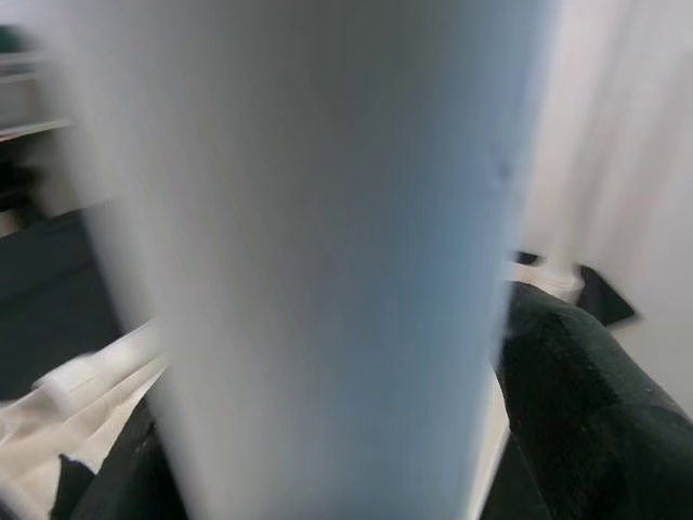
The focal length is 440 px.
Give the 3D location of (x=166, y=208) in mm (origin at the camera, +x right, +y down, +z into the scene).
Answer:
(-29, -8, 70)

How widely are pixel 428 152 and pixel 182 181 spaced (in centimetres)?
3.6

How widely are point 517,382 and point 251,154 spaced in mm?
59

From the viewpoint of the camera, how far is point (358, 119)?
0.062 metres

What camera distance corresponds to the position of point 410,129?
6.0cm

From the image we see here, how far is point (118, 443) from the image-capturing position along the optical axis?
7.8cm

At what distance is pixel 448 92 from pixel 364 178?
0.018 meters

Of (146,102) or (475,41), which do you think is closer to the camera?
(146,102)

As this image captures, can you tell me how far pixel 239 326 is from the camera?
0.076 m

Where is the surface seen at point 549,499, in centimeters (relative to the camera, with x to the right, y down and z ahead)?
(3.1, 3.8, 6.9)

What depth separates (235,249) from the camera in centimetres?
7.2

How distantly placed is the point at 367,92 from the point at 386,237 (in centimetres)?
2.1

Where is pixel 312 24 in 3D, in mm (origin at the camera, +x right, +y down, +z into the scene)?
(-5, -31, 57)

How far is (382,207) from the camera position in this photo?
0.214 feet

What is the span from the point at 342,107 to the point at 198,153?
0.021 metres

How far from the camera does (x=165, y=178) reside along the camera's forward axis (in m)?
0.068

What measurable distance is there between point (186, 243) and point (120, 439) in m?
0.038

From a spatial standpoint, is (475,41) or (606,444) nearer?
(606,444)

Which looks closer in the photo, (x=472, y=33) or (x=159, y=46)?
(x=159, y=46)

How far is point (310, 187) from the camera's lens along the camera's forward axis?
0.215 ft

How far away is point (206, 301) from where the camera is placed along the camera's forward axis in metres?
0.079
